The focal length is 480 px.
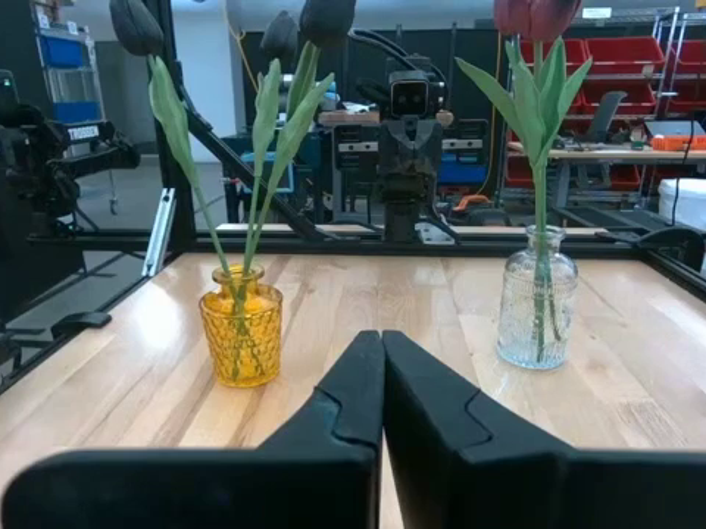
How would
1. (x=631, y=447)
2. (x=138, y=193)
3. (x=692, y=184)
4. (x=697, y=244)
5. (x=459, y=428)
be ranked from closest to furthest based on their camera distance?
(x=459, y=428) → (x=631, y=447) → (x=697, y=244) → (x=692, y=184) → (x=138, y=193)

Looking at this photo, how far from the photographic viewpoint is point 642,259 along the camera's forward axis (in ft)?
2.36

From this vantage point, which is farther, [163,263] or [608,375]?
[163,263]

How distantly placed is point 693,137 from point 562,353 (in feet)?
10.48

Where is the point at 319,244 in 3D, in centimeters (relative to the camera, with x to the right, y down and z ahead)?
(-5.4, -3.2, 75.8)

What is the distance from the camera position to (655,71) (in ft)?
12.15

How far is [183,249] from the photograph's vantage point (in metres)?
0.77

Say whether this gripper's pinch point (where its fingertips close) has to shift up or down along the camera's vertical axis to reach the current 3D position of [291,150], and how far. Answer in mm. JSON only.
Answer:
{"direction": "up", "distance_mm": 102}

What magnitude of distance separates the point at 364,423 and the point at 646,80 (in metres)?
4.55

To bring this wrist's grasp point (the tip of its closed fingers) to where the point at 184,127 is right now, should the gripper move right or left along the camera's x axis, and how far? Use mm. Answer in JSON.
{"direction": "left", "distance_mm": 142}

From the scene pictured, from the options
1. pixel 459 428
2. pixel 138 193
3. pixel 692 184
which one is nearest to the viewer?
pixel 459 428

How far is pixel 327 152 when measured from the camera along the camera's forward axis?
2744 millimetres

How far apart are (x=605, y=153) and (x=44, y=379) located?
10.077 ft

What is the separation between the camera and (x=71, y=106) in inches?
139.64

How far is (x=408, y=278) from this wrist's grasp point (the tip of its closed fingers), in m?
0.56

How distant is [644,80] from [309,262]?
4057mm

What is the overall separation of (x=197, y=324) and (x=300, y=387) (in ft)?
0.59

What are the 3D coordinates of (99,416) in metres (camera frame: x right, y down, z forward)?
(-0.204, 0.122, 0.372)

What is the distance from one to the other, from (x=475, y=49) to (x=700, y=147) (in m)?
2.06

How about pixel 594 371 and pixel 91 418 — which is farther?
pixel 594 371

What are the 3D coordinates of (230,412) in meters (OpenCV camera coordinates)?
(-0.099, 0.119, 0.379)

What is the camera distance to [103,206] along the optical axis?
4.06 metres

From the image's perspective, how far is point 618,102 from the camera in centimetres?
339.2

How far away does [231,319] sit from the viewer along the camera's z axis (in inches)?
15.61

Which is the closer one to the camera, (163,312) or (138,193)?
(163,312)

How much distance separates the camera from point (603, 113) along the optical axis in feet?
11.23

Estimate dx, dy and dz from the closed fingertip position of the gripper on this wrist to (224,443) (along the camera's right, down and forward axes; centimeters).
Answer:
(-10.2, 11.3, 23.6)
